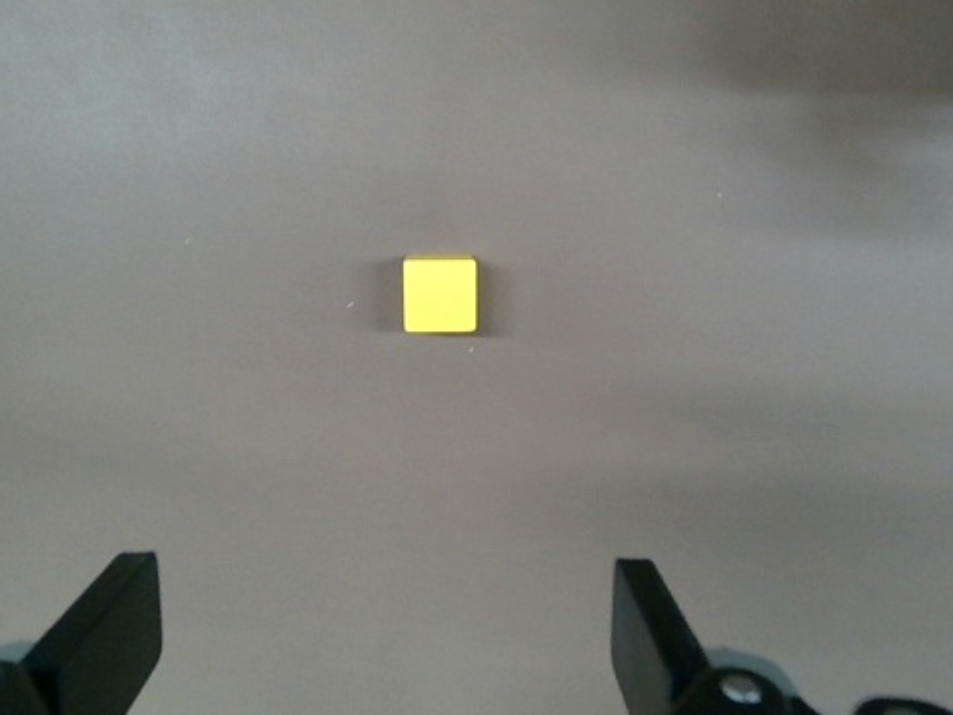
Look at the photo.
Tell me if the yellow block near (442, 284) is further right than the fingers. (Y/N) Y
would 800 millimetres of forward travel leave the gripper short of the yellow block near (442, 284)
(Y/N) N
